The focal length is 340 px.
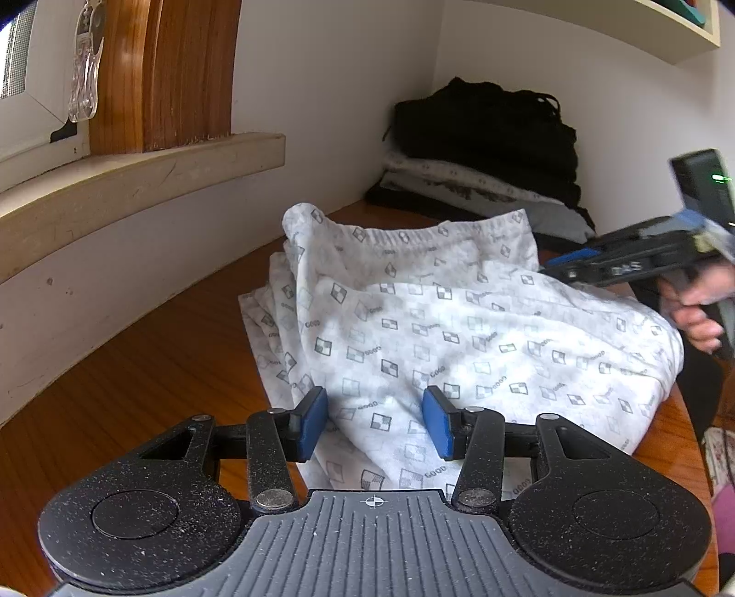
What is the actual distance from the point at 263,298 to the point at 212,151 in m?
0.10

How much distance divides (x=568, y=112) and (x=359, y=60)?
18.65 inches

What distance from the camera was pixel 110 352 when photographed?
178 mm

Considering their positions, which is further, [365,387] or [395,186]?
[395,186]

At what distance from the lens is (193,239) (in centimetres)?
23.8

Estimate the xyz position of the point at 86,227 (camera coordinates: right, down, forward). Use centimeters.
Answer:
(-14.1, -4.4, 12.2)

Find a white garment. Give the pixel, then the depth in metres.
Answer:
(460,330), 0.196 metres

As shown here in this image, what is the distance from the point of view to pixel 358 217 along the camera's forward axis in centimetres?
42.4

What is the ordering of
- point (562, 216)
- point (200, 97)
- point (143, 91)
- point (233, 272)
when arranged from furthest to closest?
point (562, 216), point (233, 272), point (200, 97), point (143, 91)

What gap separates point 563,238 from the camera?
42.3 centimetres

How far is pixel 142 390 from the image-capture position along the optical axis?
6.42 inches

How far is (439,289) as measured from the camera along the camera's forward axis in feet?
0.72

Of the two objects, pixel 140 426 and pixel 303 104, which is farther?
pixel 303 104

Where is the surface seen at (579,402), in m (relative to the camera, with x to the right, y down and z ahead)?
(0.104, 0.044, 0.155)

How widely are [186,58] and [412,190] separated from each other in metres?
0.37

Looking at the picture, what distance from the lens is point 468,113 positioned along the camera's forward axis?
1.518ft

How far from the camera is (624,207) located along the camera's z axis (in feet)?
2.01

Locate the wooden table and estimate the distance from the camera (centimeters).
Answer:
(152, 368), 17.8 centimeters

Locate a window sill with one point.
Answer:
(138, 174)

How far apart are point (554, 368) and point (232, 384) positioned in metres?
0.18
